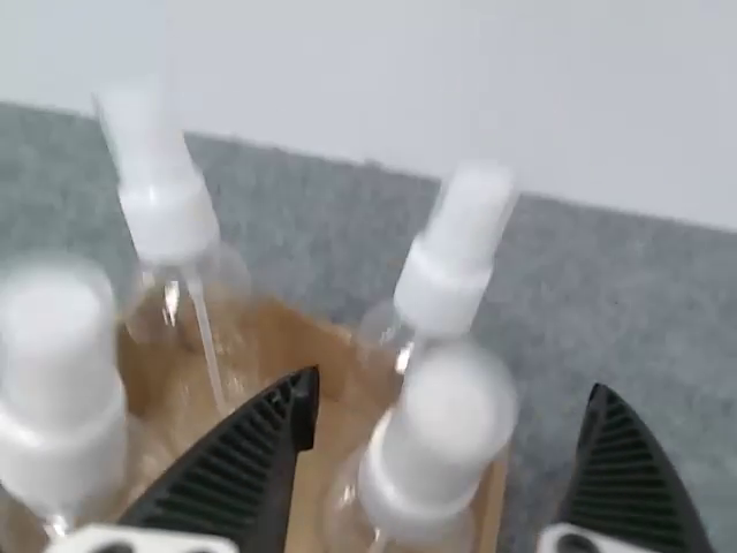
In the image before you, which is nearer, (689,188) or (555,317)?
(555,317)

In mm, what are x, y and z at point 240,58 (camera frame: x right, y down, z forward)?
(-77, -121, 287)

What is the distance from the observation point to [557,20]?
0.272m

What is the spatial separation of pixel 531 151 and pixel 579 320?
4.44 inches

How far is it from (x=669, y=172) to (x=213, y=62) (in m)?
0.294

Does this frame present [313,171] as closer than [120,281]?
No

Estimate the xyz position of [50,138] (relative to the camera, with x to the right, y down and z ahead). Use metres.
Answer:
(-0.197, -0.083, 0.311)

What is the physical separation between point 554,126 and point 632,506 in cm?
27.7

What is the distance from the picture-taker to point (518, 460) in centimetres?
22.7

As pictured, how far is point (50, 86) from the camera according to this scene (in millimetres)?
307

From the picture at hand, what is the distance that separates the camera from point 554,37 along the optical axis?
0.278 m

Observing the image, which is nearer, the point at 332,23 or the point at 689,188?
the point at 332,23

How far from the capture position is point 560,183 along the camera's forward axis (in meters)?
0.347

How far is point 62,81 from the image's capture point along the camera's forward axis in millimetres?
304

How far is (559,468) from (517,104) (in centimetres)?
19.7

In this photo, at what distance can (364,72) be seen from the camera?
11.38 inches

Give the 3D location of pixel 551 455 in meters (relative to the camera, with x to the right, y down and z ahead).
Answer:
(0.076, 0.079, 0.230)

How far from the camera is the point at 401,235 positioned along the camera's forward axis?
30.7 centimetres

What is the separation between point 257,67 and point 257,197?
0.236 ft

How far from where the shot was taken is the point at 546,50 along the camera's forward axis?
0.281 metres

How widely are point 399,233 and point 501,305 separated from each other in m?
0.073
